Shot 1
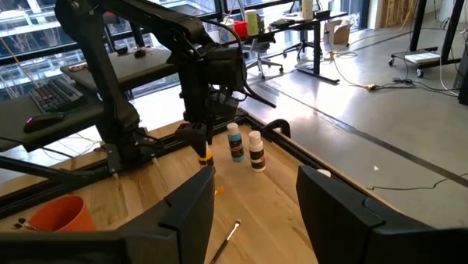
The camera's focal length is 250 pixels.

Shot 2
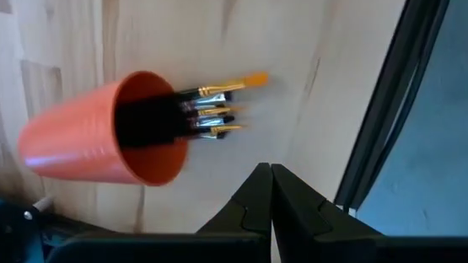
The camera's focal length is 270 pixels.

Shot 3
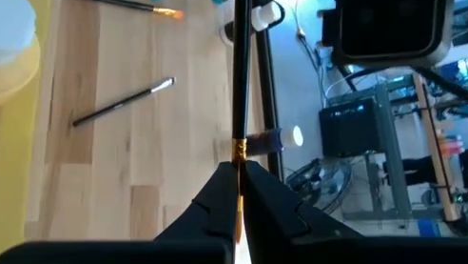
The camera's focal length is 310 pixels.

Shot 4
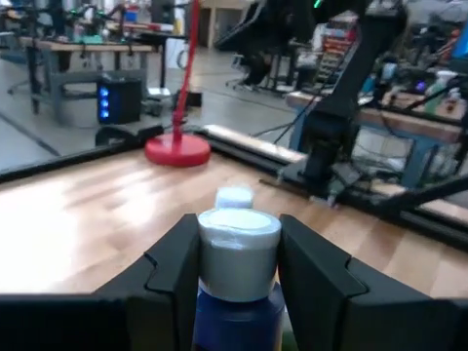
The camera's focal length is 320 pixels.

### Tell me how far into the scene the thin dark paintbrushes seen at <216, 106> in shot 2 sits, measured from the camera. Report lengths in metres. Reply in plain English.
I'd estimate 0.233m.

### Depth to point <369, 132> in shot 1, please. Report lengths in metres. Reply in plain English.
Its depth is about 2.145m.

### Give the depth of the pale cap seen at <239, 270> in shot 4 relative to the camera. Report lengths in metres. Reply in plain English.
I'd say 0.089m.

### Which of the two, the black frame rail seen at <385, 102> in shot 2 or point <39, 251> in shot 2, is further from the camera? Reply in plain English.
Point <39, 251> in shot 2 is further.

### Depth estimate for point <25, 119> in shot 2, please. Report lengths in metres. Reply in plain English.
Looks like 0.289m.

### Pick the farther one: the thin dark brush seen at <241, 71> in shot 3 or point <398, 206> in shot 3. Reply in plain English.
Point <398, 206> in shot 3.

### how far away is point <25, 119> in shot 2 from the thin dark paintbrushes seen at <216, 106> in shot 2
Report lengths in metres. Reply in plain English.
Best guess: 0.211m.

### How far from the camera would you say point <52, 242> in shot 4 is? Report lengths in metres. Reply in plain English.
0.399m.

